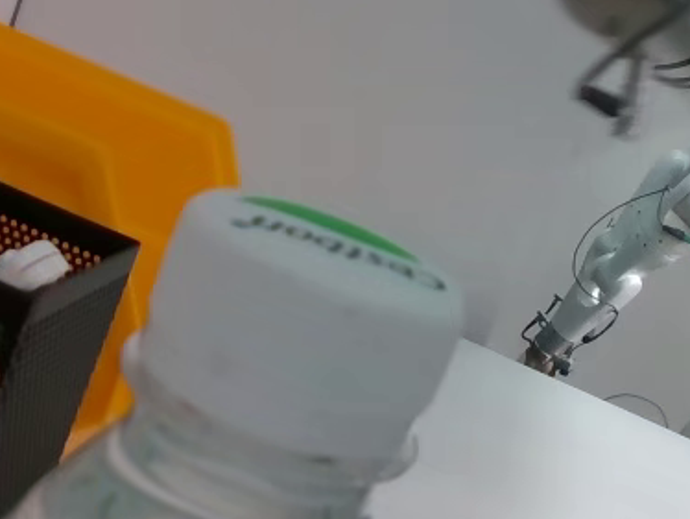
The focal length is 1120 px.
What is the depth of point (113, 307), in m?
0.320
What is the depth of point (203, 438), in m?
0.108
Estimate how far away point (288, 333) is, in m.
0.103
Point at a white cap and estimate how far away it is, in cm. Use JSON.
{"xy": [297, 327], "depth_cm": 10.3}
